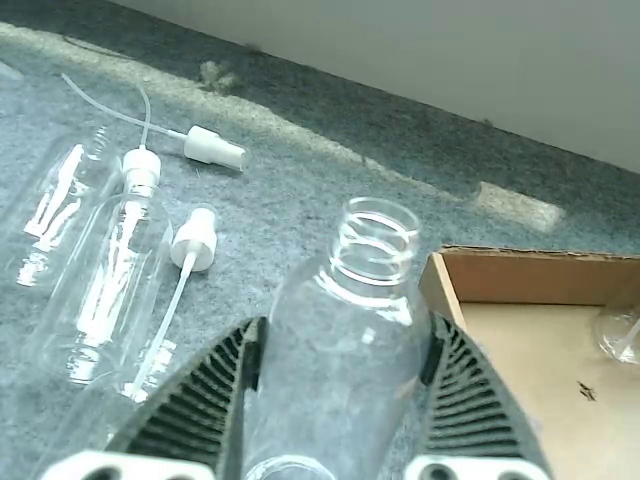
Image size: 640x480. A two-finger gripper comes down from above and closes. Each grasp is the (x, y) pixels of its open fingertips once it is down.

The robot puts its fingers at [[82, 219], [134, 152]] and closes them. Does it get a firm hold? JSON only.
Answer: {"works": false, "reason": "slips"}

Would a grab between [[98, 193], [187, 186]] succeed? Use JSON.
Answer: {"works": true}

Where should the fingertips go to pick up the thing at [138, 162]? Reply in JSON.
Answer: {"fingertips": [[102, 186], [176, 189]]}

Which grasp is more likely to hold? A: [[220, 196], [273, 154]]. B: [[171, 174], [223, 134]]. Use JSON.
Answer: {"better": "B", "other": "slips"}

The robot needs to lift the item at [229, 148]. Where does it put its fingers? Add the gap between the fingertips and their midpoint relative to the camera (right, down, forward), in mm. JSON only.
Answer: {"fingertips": [[210, 183], [223, 134]], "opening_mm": 60, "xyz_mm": [-81, -59, 318]}

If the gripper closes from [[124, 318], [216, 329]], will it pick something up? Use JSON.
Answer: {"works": false, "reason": "misses"}

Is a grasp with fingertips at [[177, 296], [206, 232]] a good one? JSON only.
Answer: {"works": false, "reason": "finger_hits_object"}

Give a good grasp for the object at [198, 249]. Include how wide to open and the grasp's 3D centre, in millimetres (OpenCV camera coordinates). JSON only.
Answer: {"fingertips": [[161, 242], [236, 257]], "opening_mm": 43, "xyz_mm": [-75, 5, 255]}

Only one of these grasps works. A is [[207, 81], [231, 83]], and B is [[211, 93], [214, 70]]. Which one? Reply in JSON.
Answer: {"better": "B", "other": "too_narrow"}

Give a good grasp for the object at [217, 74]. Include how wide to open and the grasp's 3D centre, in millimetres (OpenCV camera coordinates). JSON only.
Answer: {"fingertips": [[192, 80], [245, 85]], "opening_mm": 45, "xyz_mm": [-98, -138, 394]}

